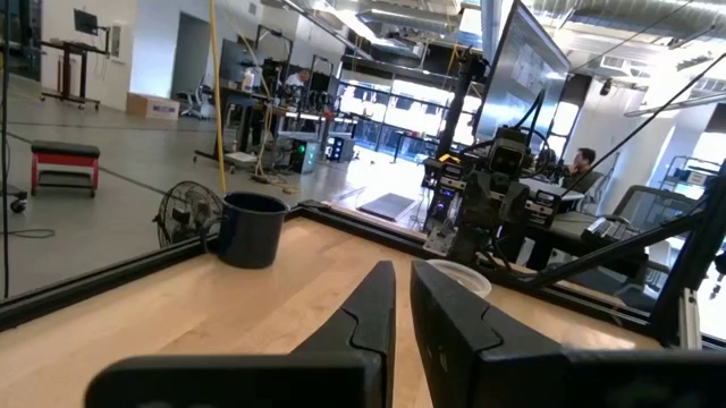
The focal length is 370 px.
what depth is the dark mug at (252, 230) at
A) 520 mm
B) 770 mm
A
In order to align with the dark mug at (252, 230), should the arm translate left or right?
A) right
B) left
B
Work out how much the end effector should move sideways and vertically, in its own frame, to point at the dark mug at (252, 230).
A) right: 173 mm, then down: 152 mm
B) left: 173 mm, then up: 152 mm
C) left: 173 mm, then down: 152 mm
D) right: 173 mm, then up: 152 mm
C
